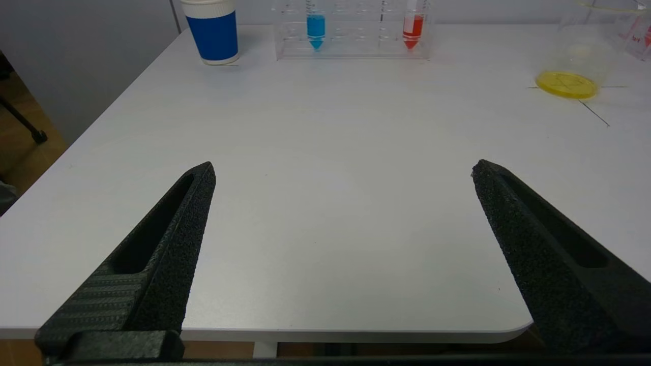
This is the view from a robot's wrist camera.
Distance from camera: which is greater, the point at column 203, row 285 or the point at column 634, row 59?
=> The point at column 634, row 59.
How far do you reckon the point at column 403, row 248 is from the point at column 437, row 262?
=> 1.0 in.
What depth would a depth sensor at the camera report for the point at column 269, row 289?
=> 9.1 in.
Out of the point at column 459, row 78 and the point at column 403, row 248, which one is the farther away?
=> The point at column 459, row 78.
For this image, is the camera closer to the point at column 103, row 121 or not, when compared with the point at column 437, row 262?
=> Nope.
